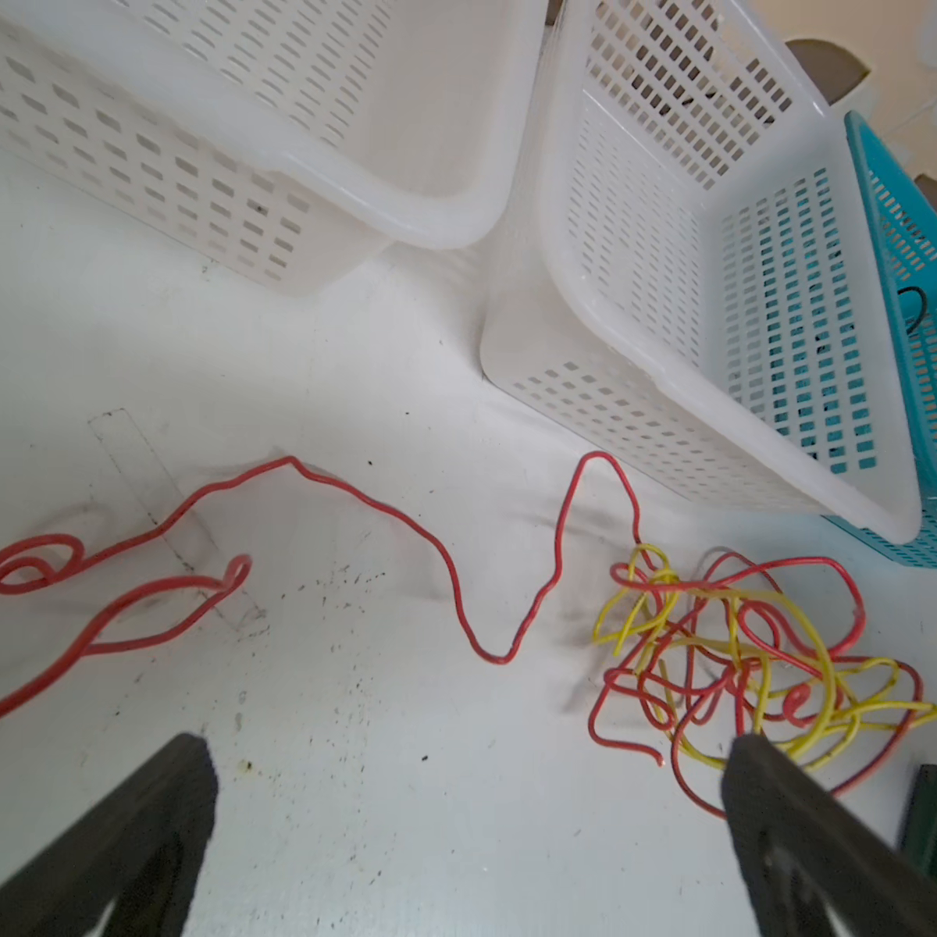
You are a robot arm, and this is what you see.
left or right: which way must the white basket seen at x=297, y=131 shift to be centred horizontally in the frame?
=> right
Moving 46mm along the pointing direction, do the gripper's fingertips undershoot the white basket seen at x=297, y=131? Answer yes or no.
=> yes
